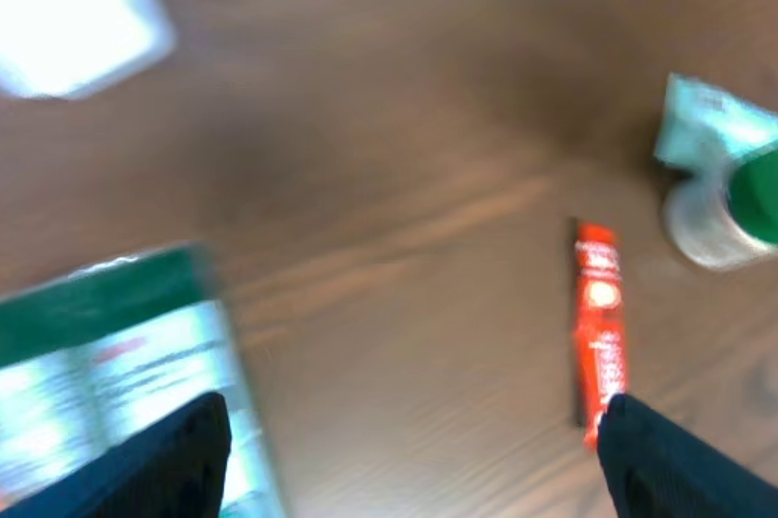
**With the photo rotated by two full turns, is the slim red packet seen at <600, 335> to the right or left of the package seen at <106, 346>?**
right

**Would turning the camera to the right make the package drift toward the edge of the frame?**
yes

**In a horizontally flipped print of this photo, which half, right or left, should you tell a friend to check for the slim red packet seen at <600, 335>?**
left

